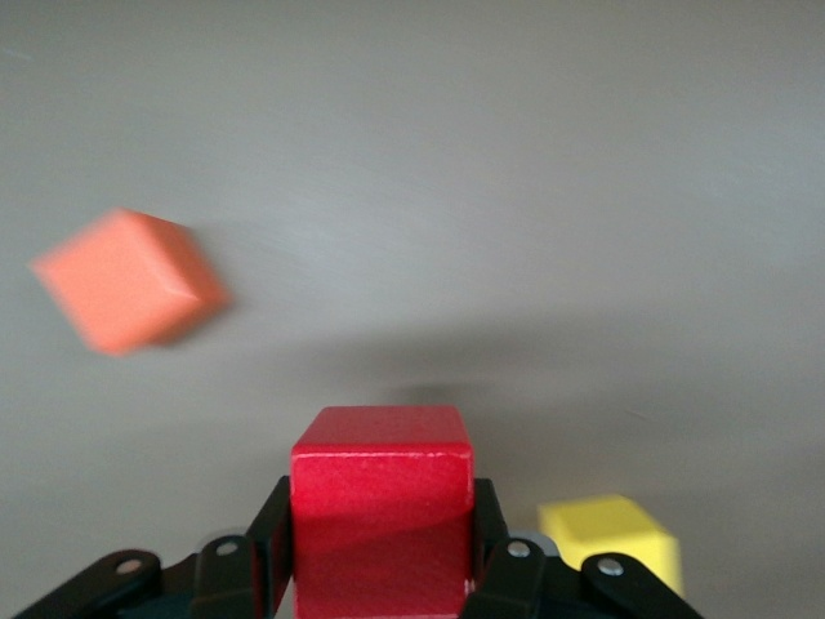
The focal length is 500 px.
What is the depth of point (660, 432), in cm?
29.5
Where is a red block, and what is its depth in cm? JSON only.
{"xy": [382, 473], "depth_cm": 13.2}
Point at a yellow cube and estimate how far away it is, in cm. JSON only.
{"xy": [594, 525], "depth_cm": 27.2}
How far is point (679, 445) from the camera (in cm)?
29.6
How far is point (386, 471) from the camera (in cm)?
13.2
